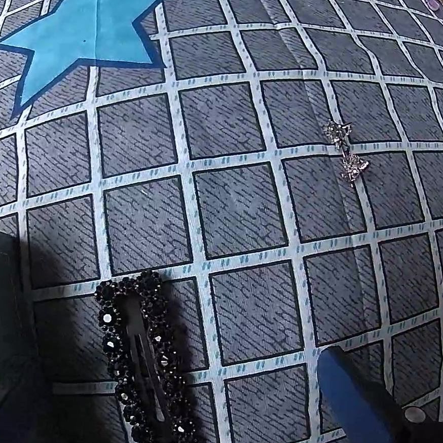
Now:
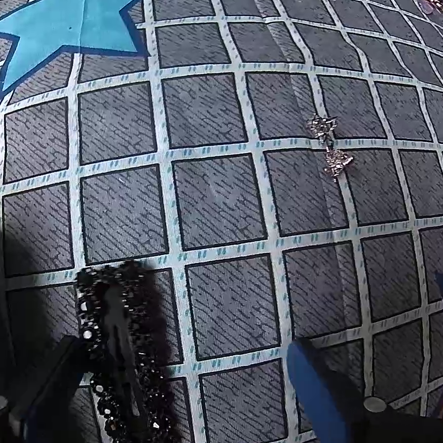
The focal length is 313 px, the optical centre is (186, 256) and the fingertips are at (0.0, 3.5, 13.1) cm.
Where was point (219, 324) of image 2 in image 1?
[243, 330]
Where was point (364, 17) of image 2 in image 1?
[373, 18]
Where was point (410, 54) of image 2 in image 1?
[420, 54]
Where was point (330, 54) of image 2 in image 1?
[341, 59]
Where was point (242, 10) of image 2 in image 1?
[253, 18]
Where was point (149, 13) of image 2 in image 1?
[162, 24]
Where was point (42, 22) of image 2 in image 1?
[56, 36]
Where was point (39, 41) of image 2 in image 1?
[54, 55]
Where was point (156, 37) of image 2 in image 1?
[170, 48]
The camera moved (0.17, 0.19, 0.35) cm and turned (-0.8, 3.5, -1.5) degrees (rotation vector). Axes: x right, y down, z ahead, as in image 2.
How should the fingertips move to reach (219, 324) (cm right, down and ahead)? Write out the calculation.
Same point in image 1: (243, 330)
Lens distortion: small
With the camera's turn undone = (243, 330) rotated by (0.8, -3.5, 1.5) degrees = (221, 326)
Shift in x = 221 - 219 = 2 px, too small to triangulate
Depth ~ 12.2 cm
Right of the camera = (x - centre x) * depth / focal length = (219 - 186) * 12.2 / 313 = 1.3 cm
Down from the camera = (y - centre y) * depth / focal length = (324 - 256) * 12.2 / 313 = 2.7 cm
Offset = (right, down, depth) - fingertips = (1.3, 2.7, 12.2) - (0.0, 3.5, 13.1) = (1.3, -0.8, -0.9) cm
If I closed now, would that point be between the fingertips? maybe
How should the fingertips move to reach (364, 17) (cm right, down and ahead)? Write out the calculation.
Same point in image 1: (373, 18)
Lens distortion: too large to triangulate
Depth ~ 14.2 cm
Right of the camera ~ 12.4 cm
Down from the camera ~ -16.6 cm
Offset = (right, down, depth) - fingertips = (12.4, -16.6, 14.2) - (0.0, 3.5, 13.1) = (12.4, -20.1, 1.1) cm
If I closed now, would that point be between the fingertips? no
